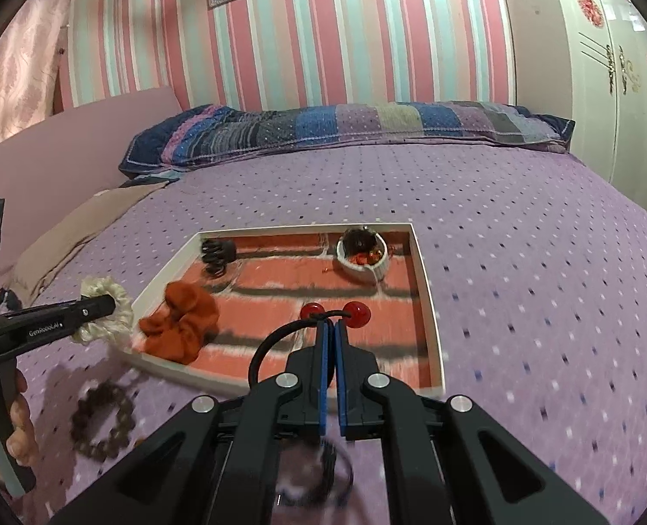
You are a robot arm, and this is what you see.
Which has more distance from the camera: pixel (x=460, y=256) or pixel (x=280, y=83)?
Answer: pixel (x=280, y=83)
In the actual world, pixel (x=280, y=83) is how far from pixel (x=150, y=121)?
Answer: 836 millimeters
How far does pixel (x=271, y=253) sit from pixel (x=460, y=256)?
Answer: 262 millimeters
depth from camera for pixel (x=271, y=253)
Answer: 381 millimeters
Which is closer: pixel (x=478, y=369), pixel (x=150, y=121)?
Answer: pixel (x=478, y=369)
